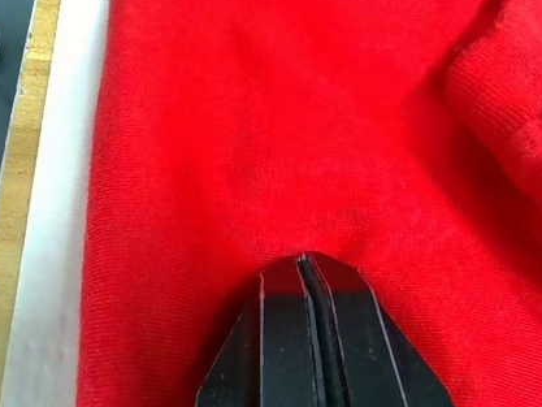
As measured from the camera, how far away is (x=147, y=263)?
8.6 cm

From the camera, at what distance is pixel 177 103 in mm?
100

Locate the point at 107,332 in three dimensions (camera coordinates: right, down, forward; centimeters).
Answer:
(-2.5, 2.0, 7.8)

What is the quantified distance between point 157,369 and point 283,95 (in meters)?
0.061

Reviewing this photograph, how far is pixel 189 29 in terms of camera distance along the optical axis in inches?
4.22

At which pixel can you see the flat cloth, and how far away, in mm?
(287,103), 109 mm

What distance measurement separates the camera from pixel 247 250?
9.7cm

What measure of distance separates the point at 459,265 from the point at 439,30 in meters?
0.055

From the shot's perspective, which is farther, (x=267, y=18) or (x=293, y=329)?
(x=267, y=18)

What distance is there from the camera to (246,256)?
0.318 feet

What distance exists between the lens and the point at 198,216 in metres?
0.096

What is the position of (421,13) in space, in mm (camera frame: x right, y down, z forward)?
(35, -44, 117)

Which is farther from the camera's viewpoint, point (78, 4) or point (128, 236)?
point (78, 4)

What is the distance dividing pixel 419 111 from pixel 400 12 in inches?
0.92

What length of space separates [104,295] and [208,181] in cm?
3.1

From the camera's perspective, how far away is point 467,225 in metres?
0.102

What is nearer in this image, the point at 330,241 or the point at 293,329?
the point at 293,329

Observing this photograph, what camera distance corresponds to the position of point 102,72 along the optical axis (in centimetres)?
10.8
